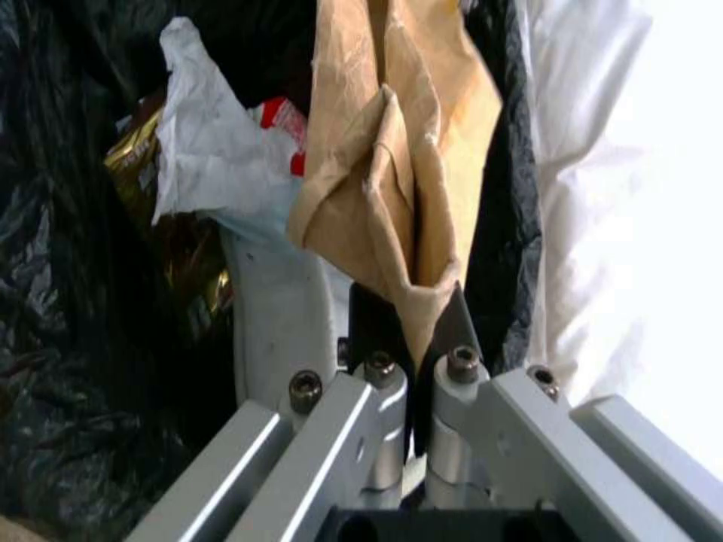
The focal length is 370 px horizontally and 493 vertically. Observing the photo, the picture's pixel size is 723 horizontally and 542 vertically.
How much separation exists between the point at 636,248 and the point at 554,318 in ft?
0.328

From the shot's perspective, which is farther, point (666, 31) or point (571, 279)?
point (571, 279)

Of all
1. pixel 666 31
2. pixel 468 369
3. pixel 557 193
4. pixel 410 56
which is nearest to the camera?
pixel 468 369

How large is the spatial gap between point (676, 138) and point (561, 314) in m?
0.167

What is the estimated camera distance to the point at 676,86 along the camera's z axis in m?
0.305

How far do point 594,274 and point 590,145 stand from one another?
0.340 feet

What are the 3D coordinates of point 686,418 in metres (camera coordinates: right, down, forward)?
(0.348, 0.119, 0.393)

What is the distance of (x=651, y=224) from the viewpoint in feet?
1.142

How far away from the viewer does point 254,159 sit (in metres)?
0.272

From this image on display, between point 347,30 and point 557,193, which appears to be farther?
point 557,193

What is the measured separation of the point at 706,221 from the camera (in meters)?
0.333

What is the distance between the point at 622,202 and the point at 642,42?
0.346 feet

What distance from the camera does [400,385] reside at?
0.308ft

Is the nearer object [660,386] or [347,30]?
[347,30]

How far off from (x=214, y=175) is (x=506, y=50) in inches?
11.73

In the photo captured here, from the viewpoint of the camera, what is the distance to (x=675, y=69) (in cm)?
30.2

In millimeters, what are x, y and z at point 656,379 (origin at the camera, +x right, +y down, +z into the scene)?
(316, 88, 394)

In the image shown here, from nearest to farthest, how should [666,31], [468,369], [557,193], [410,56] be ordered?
1. [468,369]
2. [410,56]
3. [666,31]
4. [557,193]

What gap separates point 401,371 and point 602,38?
1.128 feet

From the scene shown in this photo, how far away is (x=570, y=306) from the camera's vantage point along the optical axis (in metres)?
0.411

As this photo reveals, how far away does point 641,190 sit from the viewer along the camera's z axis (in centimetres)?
34.1

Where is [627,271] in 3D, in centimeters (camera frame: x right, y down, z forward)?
(26.8, 0.0, 37.1)

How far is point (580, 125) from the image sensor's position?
13.71 inches
